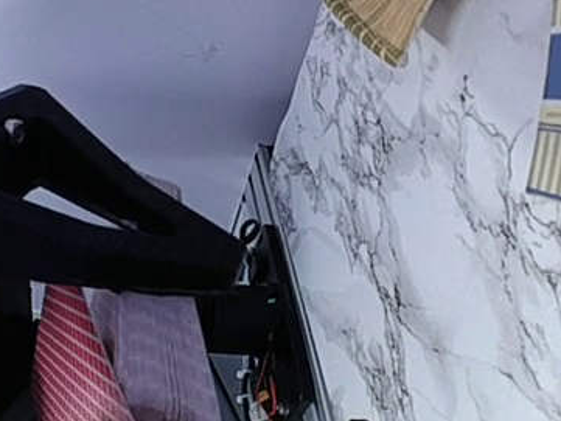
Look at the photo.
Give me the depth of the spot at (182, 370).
Close to 8.6 centimeters.
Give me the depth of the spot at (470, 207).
Close to 24.3 centimeters.
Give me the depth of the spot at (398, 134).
Close to 31.5 centimeters.
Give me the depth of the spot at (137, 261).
Close to 9.8 centimeters.
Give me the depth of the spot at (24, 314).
Close to 16.7 centimeters.
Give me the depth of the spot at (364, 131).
Close to 36.1 centimeters.
